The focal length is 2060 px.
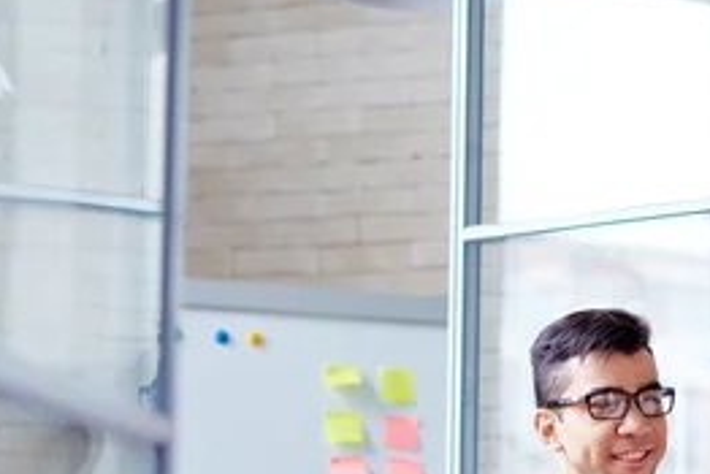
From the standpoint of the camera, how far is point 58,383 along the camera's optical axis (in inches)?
40.2

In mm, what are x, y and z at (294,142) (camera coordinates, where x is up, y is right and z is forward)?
(267, -171, 5846)

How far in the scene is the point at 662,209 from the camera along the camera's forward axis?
138 inches

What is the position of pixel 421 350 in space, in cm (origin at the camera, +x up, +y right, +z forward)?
(-27, 16, 490)

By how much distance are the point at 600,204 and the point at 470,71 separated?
1.23 feet

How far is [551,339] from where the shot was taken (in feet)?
9.49

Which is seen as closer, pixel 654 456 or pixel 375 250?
pixel 654 456

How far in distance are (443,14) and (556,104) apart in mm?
2082

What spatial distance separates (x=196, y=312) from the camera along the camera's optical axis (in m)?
4.70

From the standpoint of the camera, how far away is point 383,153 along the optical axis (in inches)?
226

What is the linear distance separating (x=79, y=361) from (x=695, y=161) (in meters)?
2.55

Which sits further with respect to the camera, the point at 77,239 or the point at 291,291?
the point at 291,291

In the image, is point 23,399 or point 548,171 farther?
point 548,171

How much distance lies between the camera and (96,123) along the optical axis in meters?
1.09

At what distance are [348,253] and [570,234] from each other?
6.93 ft

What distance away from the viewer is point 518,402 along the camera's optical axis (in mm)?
3652

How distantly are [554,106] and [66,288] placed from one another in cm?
270

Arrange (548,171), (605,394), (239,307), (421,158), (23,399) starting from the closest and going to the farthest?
(23,399)
(605,394)
(548,171)
(239,307)
(421,158)

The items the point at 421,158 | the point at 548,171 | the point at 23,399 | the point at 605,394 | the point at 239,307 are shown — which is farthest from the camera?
the point at 421,158

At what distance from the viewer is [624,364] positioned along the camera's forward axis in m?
2.82

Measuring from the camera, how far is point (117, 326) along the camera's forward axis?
1.14 m

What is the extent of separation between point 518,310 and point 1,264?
2783 millimetres

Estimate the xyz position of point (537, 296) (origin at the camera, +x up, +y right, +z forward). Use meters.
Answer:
(-0.11, 0.33, 3.67)
